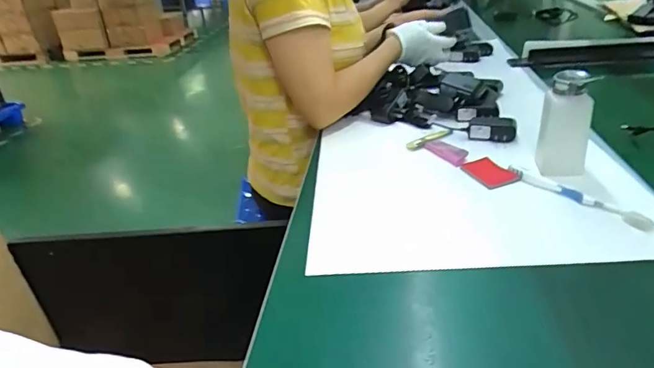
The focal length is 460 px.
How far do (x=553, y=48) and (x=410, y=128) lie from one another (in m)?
0.514

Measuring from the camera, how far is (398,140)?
85.6 centimetres

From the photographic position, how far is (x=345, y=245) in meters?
1.033

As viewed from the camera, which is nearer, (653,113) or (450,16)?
(450,16)

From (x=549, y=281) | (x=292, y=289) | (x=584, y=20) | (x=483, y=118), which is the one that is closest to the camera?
(x=549, y=281)

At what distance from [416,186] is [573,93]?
0.384m

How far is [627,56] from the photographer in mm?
1078

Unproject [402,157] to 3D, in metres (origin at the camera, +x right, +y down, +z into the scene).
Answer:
(0.145, -0.051, 0.890)

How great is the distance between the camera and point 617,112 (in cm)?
119.2

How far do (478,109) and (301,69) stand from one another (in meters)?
0.310

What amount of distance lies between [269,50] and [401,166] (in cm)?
33.9

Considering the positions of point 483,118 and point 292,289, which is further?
point 483,118

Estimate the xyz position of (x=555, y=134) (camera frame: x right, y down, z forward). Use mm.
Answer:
(306, -66, 619)

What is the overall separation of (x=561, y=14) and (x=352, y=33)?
43.41 inches

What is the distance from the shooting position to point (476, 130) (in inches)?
29.11

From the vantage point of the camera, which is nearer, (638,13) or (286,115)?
(286,115)

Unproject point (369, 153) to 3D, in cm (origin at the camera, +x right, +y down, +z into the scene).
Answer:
(8.1, -5.7, 88.3)

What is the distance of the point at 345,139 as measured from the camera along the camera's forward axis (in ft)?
2.794

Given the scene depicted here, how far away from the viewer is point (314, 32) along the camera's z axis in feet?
2.363

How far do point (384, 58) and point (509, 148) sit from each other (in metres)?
0.290

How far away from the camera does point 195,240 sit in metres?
0.781

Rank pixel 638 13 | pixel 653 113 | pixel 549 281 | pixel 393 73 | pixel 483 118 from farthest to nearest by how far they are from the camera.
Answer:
pixel 638 13
pixel 653 113
pixel 393 73
pixel 483 118
pixel 549 281

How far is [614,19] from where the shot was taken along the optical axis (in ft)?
4.849
